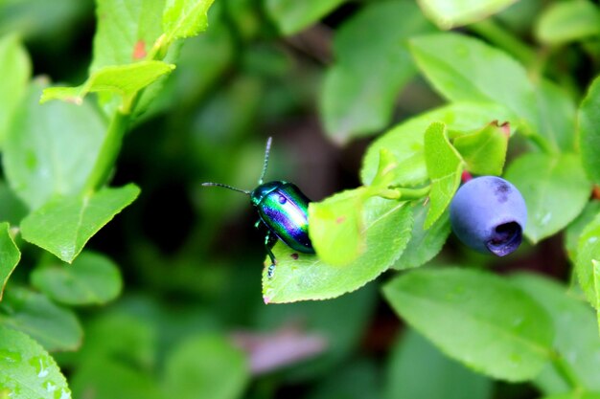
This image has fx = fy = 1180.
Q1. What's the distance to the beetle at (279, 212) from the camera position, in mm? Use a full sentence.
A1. Along the camera's viewing axis, the beetle at (279, 212) is 121 millimetres out.

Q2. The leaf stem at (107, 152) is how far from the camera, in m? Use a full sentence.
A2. Relative to the camera, the leaf stem at (107, 152) sits at a depth of 0.125 metres.

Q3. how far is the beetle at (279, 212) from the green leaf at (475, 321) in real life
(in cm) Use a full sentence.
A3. The distance from the green leaf at (475, 321) to the beetle at (279, 212) is 2.7 centimetres.

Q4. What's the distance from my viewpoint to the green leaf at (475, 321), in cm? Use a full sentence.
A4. The green leaf at (475, 321) lies at roughly 13.1 centimetres from the camera.

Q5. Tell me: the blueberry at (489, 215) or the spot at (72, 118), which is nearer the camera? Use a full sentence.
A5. Comparing the blueberry at (489, 215) and the spot at (72, 118), the smaller distance from the camera belongs to the blueberry at (489, 215).

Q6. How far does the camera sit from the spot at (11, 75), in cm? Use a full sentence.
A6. The spot at (11, 75) is at a depth of 14.8 centimetres.

